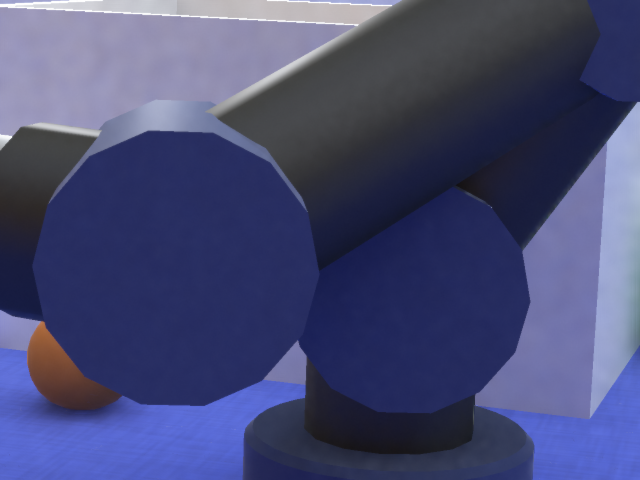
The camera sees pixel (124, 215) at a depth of 25 inches.
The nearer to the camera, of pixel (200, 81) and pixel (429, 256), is pixel (429, 256).
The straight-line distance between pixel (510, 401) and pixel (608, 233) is 4 inches.
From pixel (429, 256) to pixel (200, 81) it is 13 inches.
